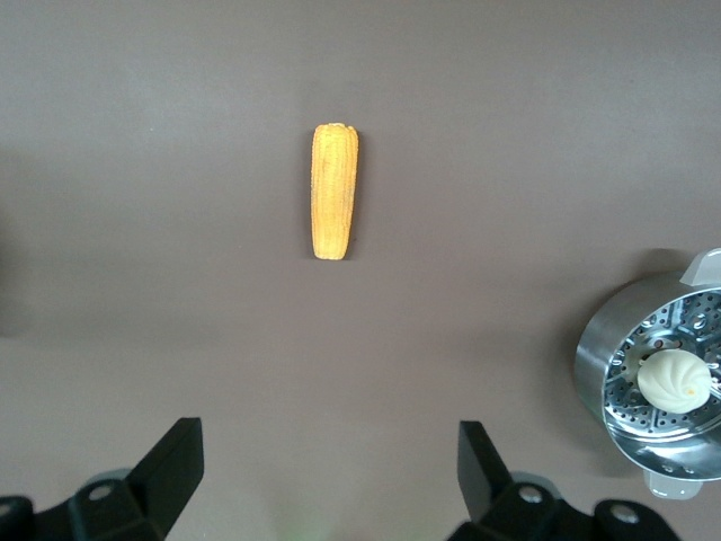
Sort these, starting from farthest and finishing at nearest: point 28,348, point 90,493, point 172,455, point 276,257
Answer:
point 28,348 → point 276,257 → point 172,455 → point 90,493

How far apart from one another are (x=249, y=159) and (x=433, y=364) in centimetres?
35.0

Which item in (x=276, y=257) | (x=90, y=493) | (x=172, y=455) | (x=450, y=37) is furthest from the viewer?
(x=276, y=257)

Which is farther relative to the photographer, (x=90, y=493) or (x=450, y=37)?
(x=450, y=37)

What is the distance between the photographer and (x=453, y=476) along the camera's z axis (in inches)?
24.31

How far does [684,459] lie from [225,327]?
61.0cm

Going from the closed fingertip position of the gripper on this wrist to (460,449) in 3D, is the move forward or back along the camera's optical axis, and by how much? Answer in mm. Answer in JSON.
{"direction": "back", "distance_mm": 19}

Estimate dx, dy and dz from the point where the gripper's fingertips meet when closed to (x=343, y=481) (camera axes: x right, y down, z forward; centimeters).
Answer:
(-1.9, 24.3, 46.4)

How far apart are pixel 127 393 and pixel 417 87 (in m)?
0.56

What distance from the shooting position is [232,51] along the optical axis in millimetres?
498

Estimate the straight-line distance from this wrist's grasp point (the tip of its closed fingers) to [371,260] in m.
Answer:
0.39

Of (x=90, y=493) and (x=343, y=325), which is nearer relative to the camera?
(x=90, y=493)

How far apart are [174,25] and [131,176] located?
18.4 centimetres

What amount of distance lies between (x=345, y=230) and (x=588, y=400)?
14.59 inches

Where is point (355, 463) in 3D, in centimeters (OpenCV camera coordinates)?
(-1.1, 27.3, 62.0)

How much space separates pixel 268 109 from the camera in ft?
1.68

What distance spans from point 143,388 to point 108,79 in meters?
0.40

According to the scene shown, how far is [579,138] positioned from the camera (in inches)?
19.82

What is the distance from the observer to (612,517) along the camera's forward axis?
9.5cm

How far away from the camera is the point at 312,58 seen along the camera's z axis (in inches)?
19.54

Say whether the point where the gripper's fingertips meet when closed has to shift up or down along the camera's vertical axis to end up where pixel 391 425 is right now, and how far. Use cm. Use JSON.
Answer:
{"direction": "down", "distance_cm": 15.2}

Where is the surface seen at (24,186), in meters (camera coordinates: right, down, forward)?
(-0.430, -0.109, 0.547)

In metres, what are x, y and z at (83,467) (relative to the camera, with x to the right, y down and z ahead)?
(-0.416, 0.290, 0.642)

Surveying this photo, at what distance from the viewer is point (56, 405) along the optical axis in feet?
2.03

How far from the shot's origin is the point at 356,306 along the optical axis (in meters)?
0.56

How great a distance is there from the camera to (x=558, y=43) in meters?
0.48
